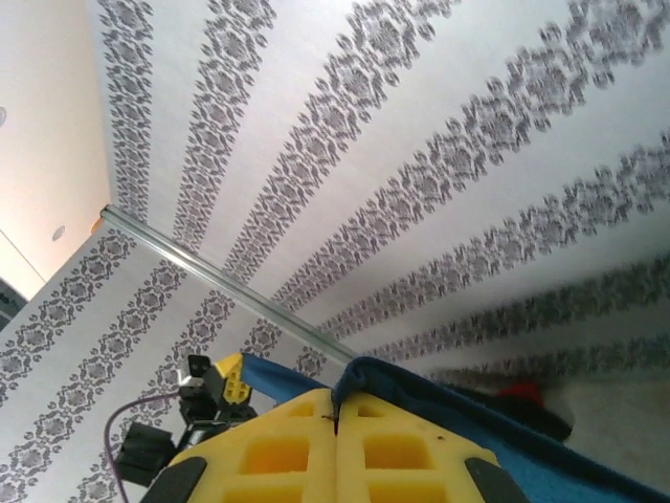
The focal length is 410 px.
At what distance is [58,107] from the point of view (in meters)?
2.091

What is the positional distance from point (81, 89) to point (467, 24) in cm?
239.4

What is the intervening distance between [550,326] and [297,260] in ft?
1.453

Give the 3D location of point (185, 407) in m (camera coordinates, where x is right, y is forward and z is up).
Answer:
(-0.202, 0.554, -0.204)

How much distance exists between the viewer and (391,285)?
720 mm

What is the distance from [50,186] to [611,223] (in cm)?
301.9

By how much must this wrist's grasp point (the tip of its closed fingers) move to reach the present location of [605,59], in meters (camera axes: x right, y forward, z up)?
(0.205, 0.216, 0.185)

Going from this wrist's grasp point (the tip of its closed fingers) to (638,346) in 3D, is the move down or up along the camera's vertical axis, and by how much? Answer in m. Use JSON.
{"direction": "down", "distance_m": 0.090}

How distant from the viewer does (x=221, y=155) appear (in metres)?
0.623

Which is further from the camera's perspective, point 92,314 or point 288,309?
point 288,309

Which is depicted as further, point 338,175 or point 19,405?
point 19,405

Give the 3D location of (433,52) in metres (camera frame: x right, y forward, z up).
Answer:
(0.087, 0.362, 0.180)

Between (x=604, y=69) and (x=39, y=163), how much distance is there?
279.5 cm

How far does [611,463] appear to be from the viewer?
1.957 ft

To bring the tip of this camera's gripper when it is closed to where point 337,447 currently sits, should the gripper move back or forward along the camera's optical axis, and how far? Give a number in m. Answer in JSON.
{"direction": "back", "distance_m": 0.027}

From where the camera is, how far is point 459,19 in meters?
0.331

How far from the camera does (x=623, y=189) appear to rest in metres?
0.389

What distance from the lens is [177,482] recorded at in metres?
0.057

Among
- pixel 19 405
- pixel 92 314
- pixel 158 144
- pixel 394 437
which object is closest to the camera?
pixel 394 437

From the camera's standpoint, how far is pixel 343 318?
0.920 m

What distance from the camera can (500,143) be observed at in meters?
0.406

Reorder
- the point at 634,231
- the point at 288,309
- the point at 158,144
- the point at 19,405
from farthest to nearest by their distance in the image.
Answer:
1. the point at 288,309
2. the point at 19,405
3. the point at 158,144
4. the point at 634,231

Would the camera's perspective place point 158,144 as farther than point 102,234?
No

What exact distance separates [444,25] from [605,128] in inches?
6.46

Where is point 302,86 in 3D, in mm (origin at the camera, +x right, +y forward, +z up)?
(-37, 455, 188)

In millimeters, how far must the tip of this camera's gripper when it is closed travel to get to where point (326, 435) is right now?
23

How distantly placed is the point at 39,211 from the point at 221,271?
2.392m
